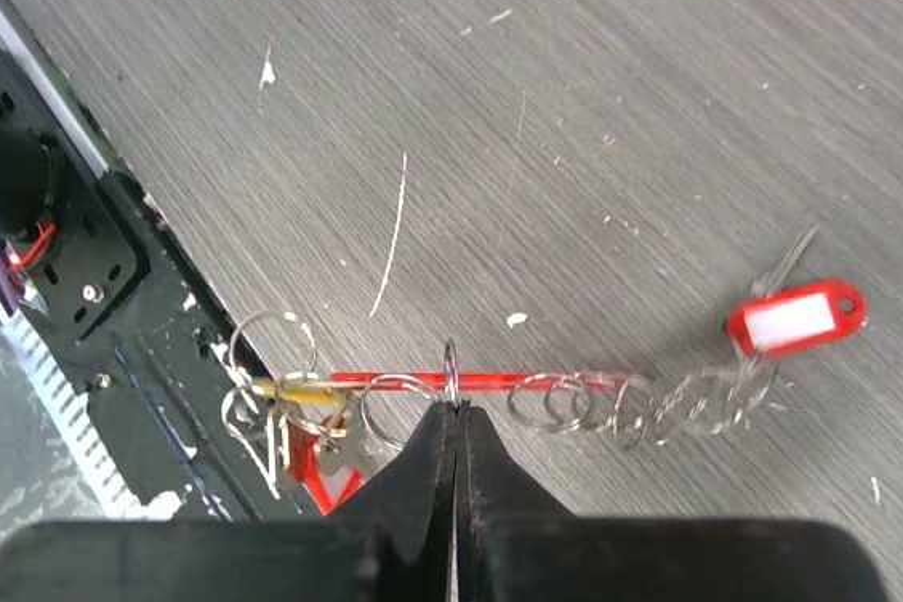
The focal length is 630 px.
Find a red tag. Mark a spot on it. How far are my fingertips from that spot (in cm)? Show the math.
Where the fingertips would meet: at (456, 418), depth ≈ 14.9 cm
Red tag: at (820, 313), depth ≈ 22.9 cm
Forward = object depth − fingertip depth = 22.9 − 14.9 = 8.0 cm
Right of the fingertips ≈ 13.2 cm
Down from the fingertips ≈ -2.9 cm
Total distance = √(forward² + right² + down²) = √(8.0² + 13.2² + (-2.9)²) = 15.7 cm
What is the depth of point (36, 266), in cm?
37.1
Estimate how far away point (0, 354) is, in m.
0.391
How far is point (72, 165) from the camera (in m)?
0.363
